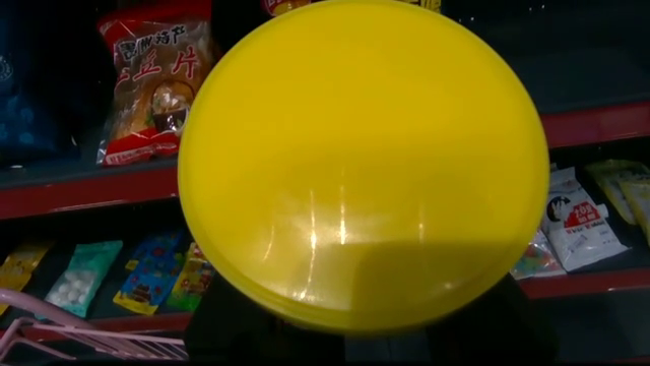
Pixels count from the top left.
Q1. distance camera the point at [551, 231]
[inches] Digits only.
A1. 28

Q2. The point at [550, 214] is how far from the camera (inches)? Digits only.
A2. 28

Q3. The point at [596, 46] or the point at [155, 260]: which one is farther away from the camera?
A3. point at [155, 260]

